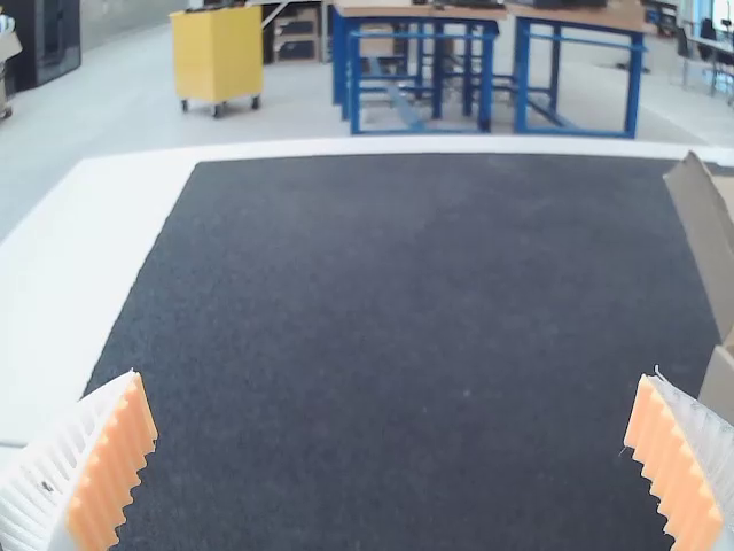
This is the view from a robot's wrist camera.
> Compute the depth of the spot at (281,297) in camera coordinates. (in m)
0.561
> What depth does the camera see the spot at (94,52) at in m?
6.667
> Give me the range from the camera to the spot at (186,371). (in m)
0.456
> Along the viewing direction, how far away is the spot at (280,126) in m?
4.056
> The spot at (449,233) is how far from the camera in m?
0.696
